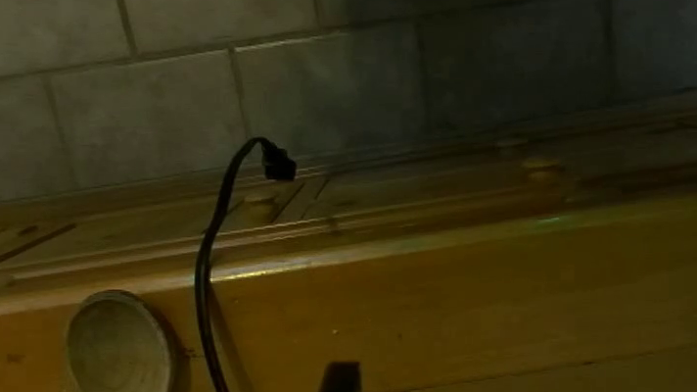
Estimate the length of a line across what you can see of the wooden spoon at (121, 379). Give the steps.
Actual size ≈ 5.1 cm
Endpoints: (76, 390), (173, 368)
Size in the image = √((173 - 76)² + (390 - 368)²) = 99 px
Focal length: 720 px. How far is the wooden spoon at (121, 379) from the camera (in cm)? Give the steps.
Distance from the camera = focal length × actual size / size in the image = 720 × 5.1 / 99 = 37.1 cm
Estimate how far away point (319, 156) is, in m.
0.754
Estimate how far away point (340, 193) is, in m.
0.512
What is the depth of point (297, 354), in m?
0.398
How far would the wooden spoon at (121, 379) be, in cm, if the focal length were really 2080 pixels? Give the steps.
Distance from the camera = focal length × actual size / size in the image = 2080 × 5.1 / 99 = 107.2 cm
